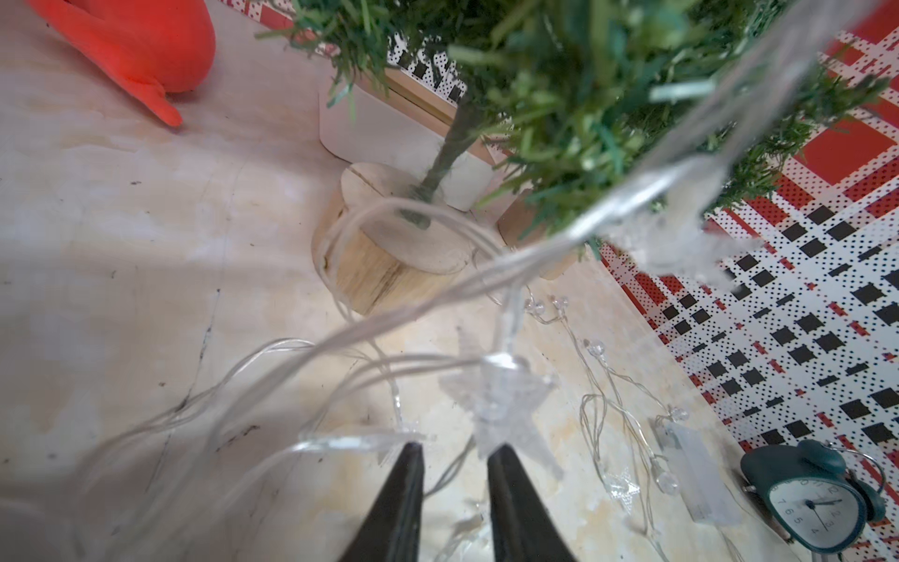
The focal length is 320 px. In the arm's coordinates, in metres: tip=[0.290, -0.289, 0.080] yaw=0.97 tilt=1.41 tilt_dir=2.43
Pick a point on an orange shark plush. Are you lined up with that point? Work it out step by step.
Orange shark plush: pixel (148, 41)
Spot straight below the gripper: (360, 524)
Offset right in the image ≈ -0.192 m
Offset up in the image ≈ 0.173 m
Image right, in the arm's axes = (cos(yaw), sin(yaw)) = (cos(0.97), sin(0.97)) = (0.565, 0.825)
Image up, in the arm's axes = (-sin(yaw), cos(yaw)) = (-0.825, 0.565)
Move = offset right × image right + offset up × image up = -0.192 × (0.565, 0.825) + 0.173 × (-0.825, 0.565) = (-0.251, -0.061) m
New position = tip + move = (0.290, -0.289) + (-0.251, -0.061) = (0.039, -0.350) m
Distance to move = √((-0.251)² + (-0.061)²) = 0.258 m
Lined up (within 0.02 m)? 0.258 ≥ 0.02, so no
